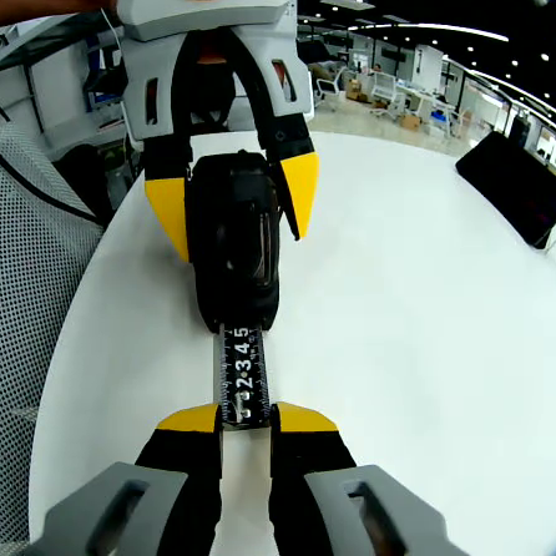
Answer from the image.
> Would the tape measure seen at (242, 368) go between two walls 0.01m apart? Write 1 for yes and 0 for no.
0
